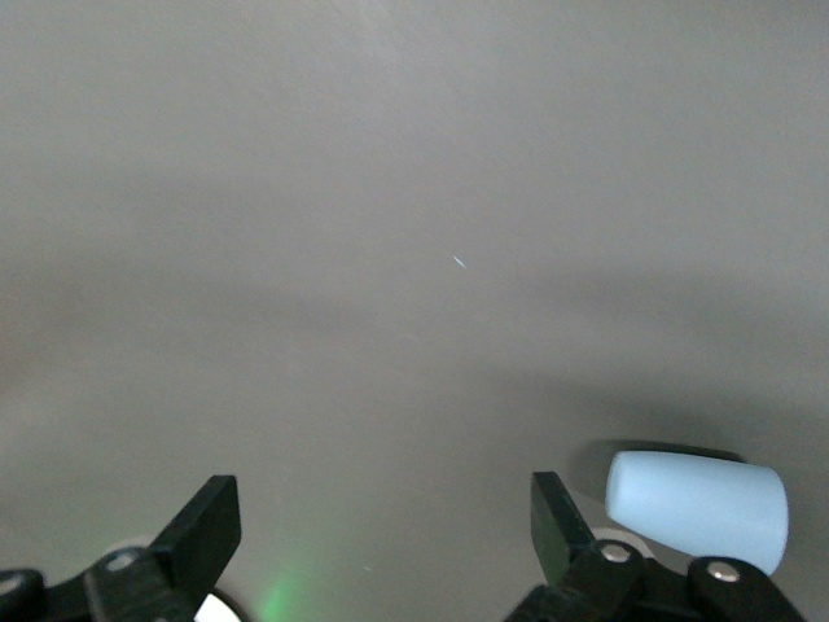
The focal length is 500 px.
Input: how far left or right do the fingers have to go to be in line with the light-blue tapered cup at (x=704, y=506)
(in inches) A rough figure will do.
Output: 8 inches to the right.
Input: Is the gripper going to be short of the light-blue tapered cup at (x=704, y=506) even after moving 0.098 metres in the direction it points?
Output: Yes.
